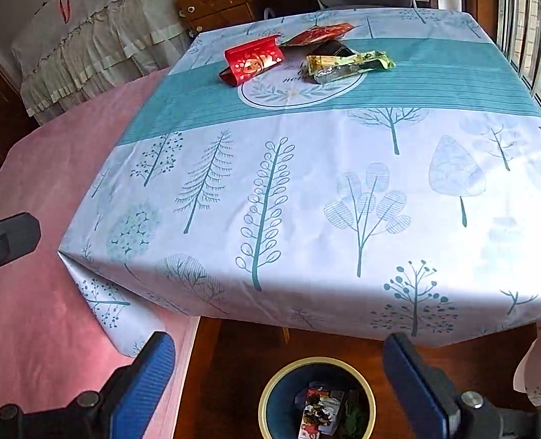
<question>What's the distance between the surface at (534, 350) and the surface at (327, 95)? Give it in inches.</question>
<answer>16.9 in</answer>
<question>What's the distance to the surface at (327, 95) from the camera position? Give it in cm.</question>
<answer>Somewhere near 38.4 cm.</answer>
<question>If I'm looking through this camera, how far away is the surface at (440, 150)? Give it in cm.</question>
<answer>Around 27.8 cm.</answer>
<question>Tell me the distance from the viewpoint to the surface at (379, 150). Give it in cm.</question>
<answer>Looks like 30.2 cm.</answer>
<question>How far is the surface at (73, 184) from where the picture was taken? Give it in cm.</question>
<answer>That's 77.9 cm.</answer>
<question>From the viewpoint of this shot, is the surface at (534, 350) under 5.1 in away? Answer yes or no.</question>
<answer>no</answer>
